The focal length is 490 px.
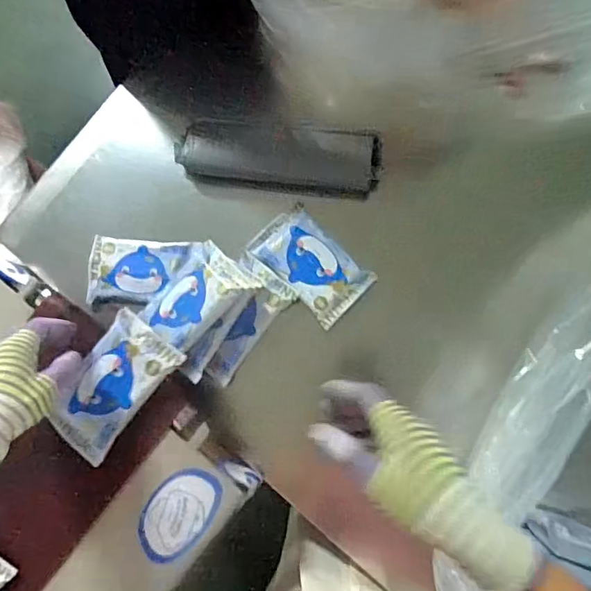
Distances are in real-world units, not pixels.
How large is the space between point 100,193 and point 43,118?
121.2 centimetres

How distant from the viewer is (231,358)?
0.57 metres

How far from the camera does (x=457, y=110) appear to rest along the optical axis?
636mm

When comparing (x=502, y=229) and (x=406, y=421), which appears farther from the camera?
(x=502, y=229)

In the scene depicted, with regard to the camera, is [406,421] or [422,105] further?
[422,105]

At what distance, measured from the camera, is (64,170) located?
654mm

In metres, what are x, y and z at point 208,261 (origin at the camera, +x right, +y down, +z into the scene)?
(-0.100, -0.039, 0.561)

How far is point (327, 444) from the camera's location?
1.143ft

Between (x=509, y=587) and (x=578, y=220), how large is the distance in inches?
21.57

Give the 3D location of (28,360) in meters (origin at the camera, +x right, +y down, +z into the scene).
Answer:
(-0.232, 0.056, 0.423)

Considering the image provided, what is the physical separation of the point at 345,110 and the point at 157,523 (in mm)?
560

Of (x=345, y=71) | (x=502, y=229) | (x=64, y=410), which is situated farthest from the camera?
(x=502, y=229)

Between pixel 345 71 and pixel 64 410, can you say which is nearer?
pixel 64 410

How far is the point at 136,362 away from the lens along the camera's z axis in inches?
19.65

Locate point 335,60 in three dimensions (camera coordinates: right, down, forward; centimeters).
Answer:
(5.1, -30.1, 62.4)

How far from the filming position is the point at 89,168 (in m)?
0.65

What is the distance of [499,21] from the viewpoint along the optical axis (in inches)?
22.27

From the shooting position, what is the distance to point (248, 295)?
56.2 centimetres

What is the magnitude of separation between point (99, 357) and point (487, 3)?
597mm

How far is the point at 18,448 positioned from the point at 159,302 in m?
0.21

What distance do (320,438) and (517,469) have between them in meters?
0.19

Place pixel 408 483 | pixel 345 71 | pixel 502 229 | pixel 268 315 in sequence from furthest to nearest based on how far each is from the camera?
pixel 502 229, pixel 345 71, pixel 268 315, pixel 408 483

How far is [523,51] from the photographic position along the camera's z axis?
0.55 meters
